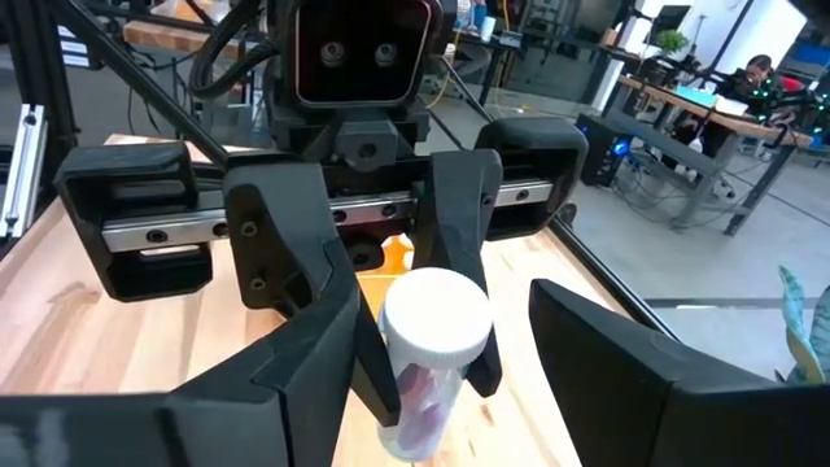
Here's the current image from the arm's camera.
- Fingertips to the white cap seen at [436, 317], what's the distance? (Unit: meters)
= 0.013
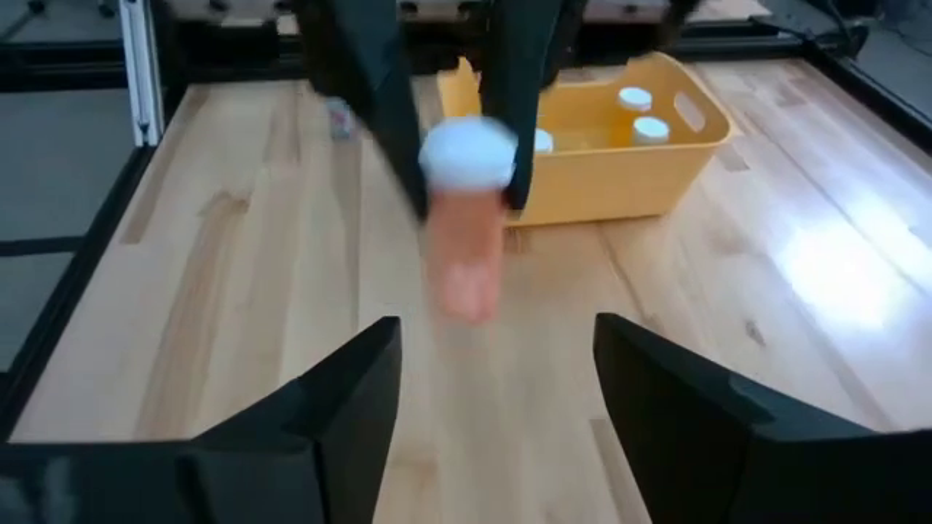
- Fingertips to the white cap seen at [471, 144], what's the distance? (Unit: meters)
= 0.050
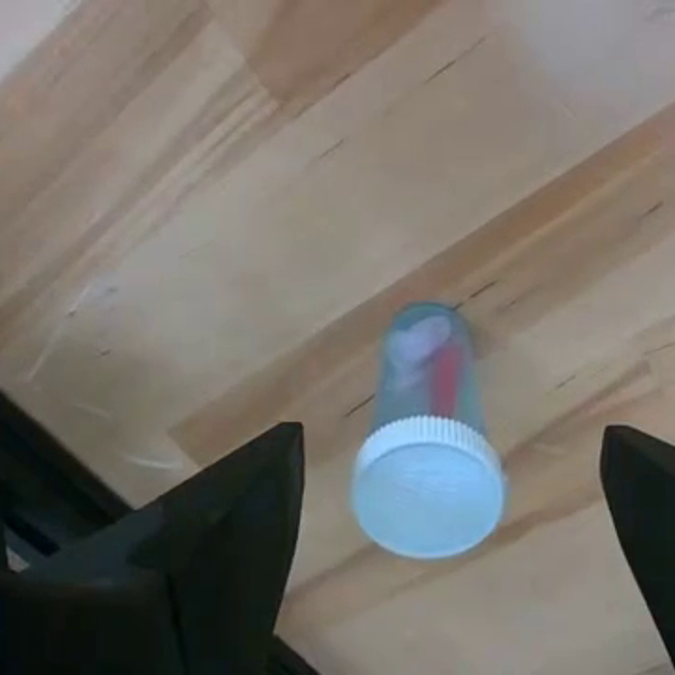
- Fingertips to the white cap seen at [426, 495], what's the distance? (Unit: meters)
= 0.013
